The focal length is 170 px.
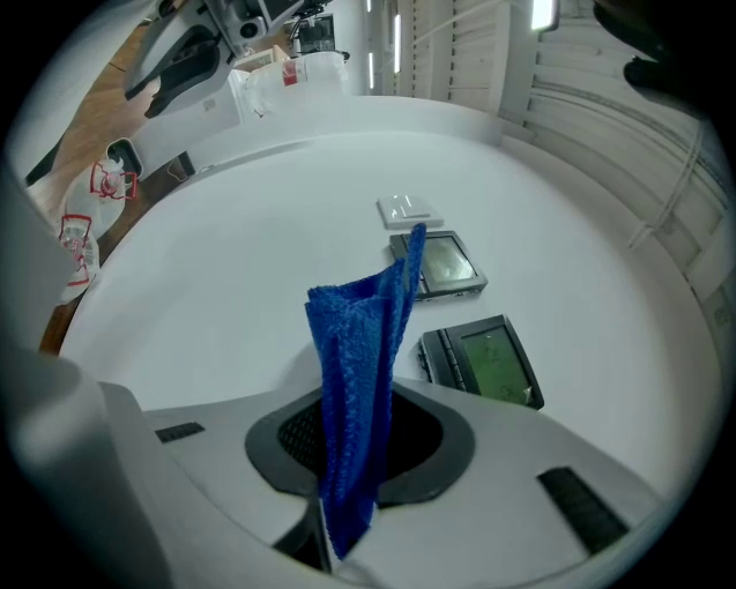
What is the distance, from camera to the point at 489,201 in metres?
0.286

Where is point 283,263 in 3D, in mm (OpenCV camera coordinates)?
(-97, -35, 188)

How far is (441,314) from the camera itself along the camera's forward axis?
0.495 feet

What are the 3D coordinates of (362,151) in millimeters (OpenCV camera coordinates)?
(-20, -492, 498)

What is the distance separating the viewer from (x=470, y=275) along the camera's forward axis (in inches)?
6.57

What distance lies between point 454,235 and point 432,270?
0.253 ft

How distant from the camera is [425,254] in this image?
0.599 ft

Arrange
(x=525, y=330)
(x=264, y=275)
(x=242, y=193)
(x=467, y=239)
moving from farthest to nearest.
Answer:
(x=242, y=193)
(x=467, y=239)
(x=264, y=275)
(x=525, y=330)

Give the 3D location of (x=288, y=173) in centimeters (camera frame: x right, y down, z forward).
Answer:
(-22.0, -33.2, 39.6)

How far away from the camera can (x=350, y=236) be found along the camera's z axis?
21.7cm

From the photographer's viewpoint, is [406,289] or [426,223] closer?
[406,289]

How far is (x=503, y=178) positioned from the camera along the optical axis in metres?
0.387

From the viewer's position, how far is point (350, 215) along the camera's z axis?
247 mm

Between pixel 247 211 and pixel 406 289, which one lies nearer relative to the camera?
pixel 406 289

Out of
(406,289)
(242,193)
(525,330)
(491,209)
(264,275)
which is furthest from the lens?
(242,193)

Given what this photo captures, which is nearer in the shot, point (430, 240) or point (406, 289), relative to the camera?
point (406, 289)

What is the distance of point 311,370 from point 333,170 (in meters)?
0.458

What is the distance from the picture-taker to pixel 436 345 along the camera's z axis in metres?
0.127

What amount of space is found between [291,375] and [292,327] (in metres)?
0.041

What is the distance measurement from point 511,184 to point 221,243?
0.705 metres

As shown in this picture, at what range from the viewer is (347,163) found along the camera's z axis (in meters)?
0.413

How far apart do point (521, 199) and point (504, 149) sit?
3.553ft

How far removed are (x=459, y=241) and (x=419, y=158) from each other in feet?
1.409
